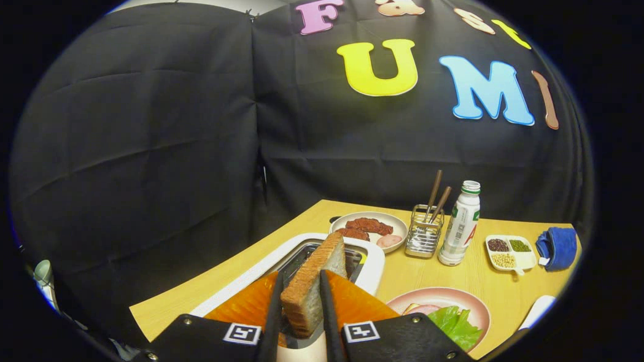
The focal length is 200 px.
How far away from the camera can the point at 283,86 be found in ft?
2.875

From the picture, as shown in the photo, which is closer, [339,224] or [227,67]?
[339,224]

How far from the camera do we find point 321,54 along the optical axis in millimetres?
755

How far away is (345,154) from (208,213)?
2.150 ft

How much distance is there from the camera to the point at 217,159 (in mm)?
816

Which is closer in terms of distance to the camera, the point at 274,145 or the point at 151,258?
the point at 151,258

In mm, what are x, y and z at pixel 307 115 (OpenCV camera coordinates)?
(-60, -334, 851)

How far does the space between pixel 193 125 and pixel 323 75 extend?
611 millimetres

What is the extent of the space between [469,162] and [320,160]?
600 millimetres

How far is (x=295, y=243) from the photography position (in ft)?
0.719

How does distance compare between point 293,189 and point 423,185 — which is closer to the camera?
point 423,185

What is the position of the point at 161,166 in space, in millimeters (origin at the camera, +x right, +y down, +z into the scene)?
(-602, -77, 586)

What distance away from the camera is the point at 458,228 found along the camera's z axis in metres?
0.311

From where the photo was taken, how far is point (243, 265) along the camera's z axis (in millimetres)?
408

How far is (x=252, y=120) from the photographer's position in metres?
0.964

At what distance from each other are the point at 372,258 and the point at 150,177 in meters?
0.778

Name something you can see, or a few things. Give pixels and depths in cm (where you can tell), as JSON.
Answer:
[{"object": "white bottle", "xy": [461, 223], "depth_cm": 30.5}, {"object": "wooden tabletop", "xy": [494, 288]}, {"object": "white toaster", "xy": [374, 264], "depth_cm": 17.3}, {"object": "blue cloth", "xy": [559, 248]}, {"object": "pink plate", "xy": [460, 297]}, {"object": "leafy greens", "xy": [457, 326]}]

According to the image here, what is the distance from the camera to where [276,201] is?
1.030 meters
